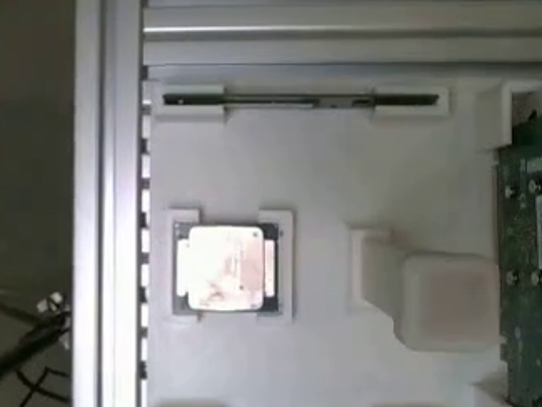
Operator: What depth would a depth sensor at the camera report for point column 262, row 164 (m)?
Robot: In this image, the depth of point column 262, row 164 is roughly 0.345 meters.
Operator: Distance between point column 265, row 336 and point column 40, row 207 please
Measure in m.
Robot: Going straight from point column 265, row 336 to point column 40, row 207 covers 0.942 meters.
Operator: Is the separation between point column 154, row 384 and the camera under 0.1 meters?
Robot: Nope
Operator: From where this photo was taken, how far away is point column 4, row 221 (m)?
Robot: Looking through the camera, point column 4, row 221 is about 1.184 meters away.
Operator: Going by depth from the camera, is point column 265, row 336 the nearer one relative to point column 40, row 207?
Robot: Yep
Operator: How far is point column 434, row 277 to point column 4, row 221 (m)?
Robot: Measured in 3D, the distance from point column 434, row 277 to point column 4, row 221 is 1.123 meters.
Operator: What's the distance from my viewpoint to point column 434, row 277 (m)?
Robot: Point column 434, row 277 sits 0.202 meters from the camera.
